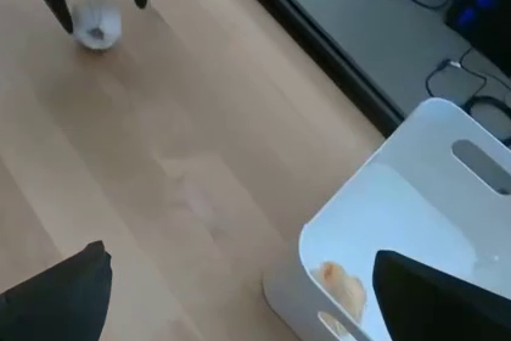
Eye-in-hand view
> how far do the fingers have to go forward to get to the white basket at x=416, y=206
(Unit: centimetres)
22.1
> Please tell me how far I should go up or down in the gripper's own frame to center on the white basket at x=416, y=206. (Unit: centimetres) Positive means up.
-7.3
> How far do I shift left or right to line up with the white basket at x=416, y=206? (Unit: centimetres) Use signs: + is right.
+16.7
